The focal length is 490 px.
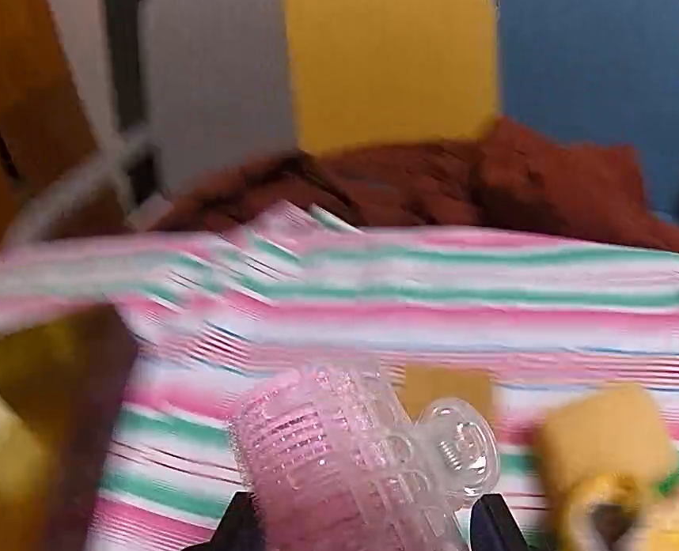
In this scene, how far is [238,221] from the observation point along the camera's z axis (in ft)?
2.212

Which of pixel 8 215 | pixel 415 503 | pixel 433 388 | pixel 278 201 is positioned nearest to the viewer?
pixel 415 503

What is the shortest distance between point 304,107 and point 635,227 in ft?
2.307

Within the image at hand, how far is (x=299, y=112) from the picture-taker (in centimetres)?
92.9

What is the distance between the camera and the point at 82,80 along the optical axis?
1368 millimetres

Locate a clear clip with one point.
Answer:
(361, 502)

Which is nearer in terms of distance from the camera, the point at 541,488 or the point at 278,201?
the point at 541,488

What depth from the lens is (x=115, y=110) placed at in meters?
1.169

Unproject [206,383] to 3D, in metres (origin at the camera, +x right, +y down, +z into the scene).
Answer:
(-0.087, 0.068, 0.306)

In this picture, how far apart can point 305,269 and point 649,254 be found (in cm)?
28.0

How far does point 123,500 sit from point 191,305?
174 millimetres

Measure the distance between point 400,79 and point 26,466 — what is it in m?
0.808

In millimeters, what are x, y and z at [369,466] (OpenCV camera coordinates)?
(6, 42, 102)

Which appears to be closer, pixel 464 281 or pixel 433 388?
pixel 433 388

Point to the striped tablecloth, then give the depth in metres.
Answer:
(606, 312), 0.305 metres

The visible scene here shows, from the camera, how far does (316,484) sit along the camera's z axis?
10.1 cm

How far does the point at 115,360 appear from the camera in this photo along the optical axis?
0.299 meters

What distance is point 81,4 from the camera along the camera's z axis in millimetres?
1191

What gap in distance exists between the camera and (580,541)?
0.145m
